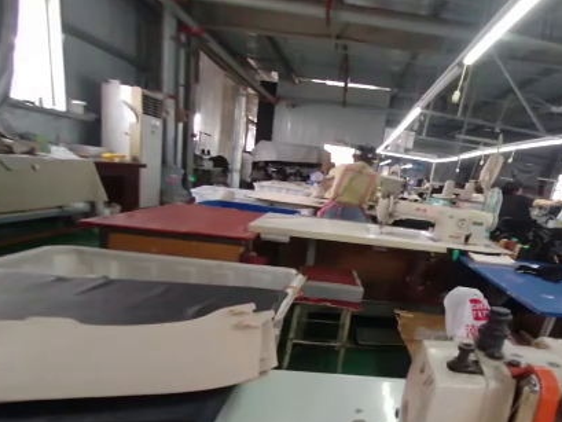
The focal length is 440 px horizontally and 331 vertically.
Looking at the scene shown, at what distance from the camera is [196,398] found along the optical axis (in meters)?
0.43

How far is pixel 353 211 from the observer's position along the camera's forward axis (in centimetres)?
351.3

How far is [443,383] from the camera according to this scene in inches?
8.10

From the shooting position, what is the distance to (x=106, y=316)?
697 mm

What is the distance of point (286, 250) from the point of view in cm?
241.4

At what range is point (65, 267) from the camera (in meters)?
1.86
